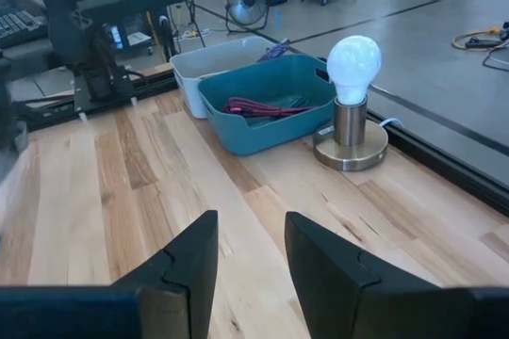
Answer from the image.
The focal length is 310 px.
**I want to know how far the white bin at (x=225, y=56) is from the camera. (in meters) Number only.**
0.627

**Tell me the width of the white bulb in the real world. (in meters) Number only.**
0.055

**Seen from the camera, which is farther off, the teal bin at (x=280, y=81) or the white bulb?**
teal bin

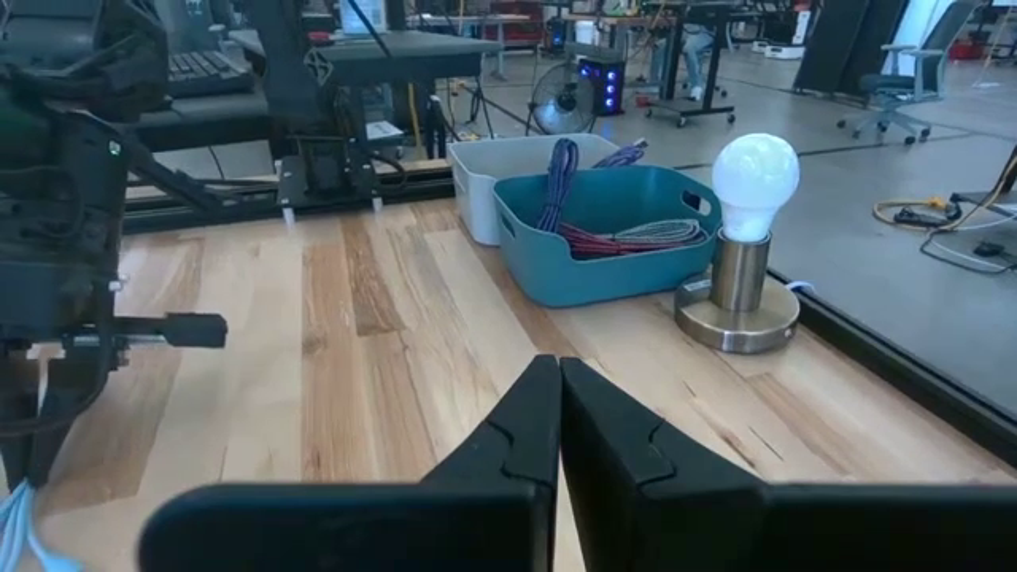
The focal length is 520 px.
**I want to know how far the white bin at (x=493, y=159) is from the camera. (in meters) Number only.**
0.642

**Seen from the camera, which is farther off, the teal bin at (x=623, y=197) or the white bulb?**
teal bin

